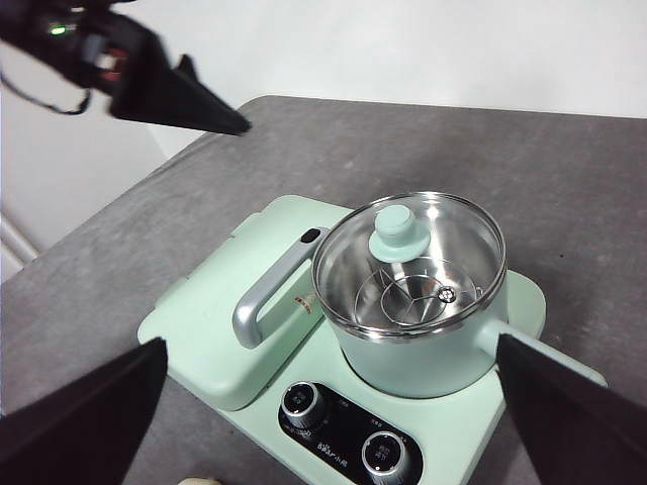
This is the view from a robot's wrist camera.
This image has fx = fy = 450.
Question: In this photo, which way must the lid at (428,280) travel vertically to reach the knob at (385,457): up or down?
Answer: Down

Question: The lid to the right of the gripper? (yes/no)
Answer: Yes

Question: are the fingers sitting to the right of the knob? (yes/no)
Answer: No

